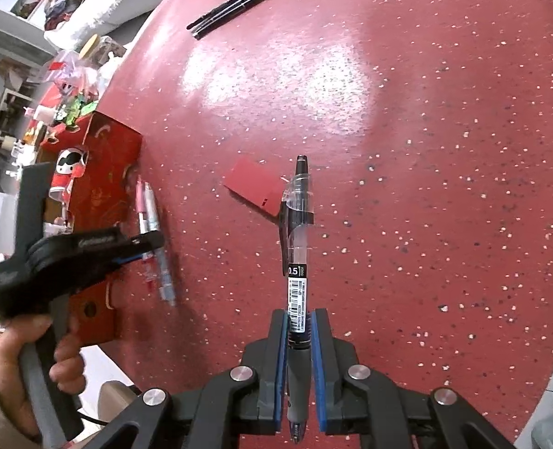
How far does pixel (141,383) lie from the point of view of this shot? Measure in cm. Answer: Roughly 29.0 centimeters from the viewpoint.
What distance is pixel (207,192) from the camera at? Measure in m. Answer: Roughly 0.284 meters.
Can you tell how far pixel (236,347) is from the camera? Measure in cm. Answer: Estimated at 24.3 centimeters.
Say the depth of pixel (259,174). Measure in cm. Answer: That's 25.9 centimeters.
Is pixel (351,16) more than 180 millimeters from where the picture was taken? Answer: yes
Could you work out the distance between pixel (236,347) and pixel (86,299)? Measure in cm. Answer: They're about 20.4 centimeters apart.
